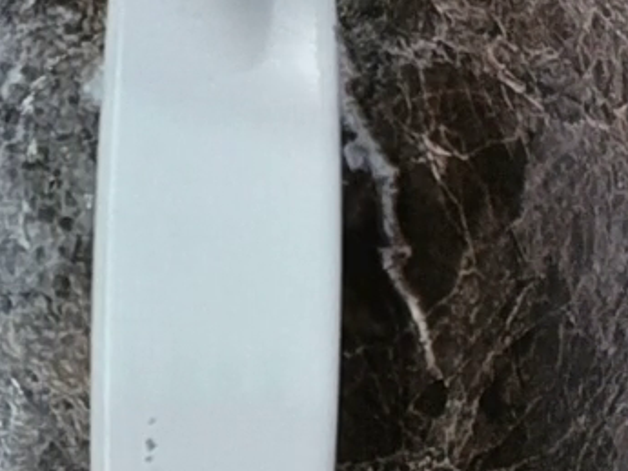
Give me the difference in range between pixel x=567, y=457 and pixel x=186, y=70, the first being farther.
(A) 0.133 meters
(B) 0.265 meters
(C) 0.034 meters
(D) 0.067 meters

(C)

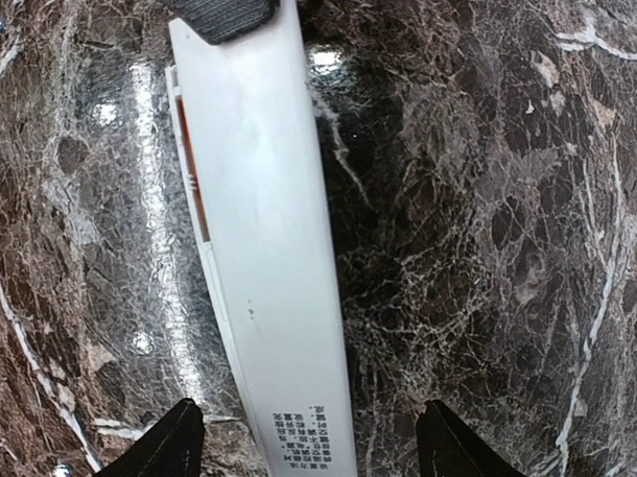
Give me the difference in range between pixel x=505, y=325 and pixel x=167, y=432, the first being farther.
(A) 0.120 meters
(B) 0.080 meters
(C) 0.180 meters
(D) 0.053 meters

(D)

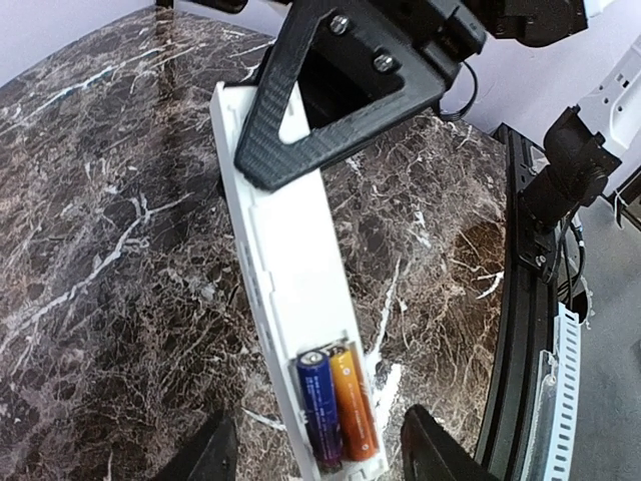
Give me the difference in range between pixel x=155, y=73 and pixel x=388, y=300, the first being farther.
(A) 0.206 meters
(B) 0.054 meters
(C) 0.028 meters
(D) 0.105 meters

(D)

